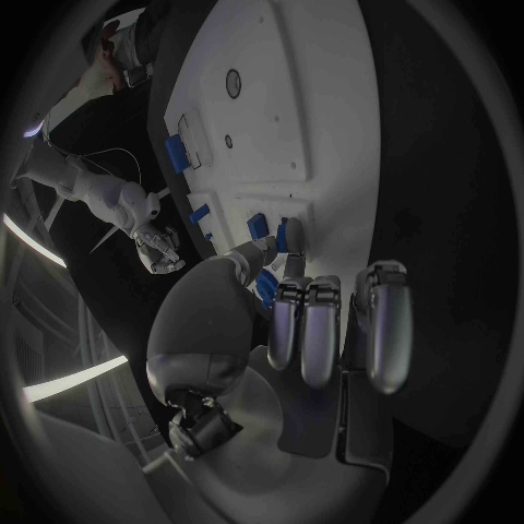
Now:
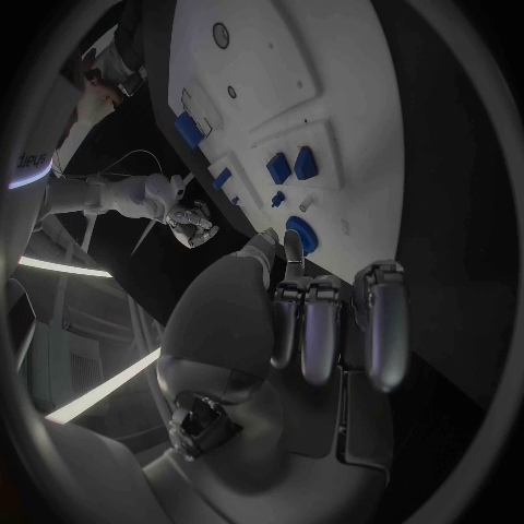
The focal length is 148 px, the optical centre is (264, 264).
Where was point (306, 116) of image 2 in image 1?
[292, 191]
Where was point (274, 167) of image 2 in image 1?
[254, 225]
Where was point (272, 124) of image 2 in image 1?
[259, 186]
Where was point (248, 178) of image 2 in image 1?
[225, 222]
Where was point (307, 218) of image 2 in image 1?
[276, 276]
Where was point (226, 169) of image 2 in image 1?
[206, 205]
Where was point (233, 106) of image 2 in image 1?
[226, 154]
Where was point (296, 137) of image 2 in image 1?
[279, 207]
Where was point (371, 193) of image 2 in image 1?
[337, 270]
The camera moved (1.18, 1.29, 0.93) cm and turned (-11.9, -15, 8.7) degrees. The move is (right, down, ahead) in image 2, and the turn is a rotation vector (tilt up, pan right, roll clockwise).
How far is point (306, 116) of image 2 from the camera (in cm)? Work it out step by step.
Same point in image 1: (292, 191)
Lens distortion: too large to triangulate
Estimated depth ≈ 9.3 cm
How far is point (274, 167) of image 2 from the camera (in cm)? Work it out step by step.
Same point in image 1: (254, 225)
Lens distortion: too large to triangulate
Estimated depth ≈ 13.6 cm
